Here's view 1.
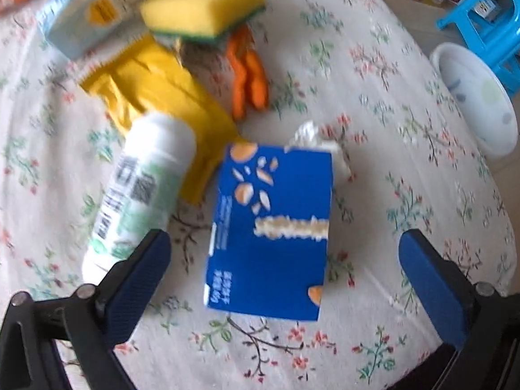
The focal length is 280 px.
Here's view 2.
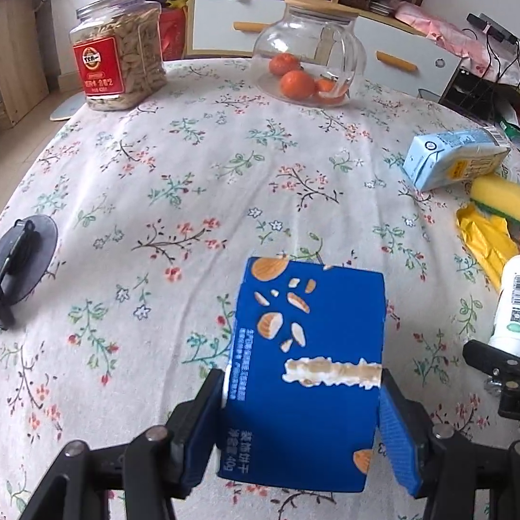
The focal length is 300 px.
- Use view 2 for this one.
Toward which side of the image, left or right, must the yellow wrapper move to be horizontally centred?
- Left.
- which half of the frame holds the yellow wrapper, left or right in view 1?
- Left.
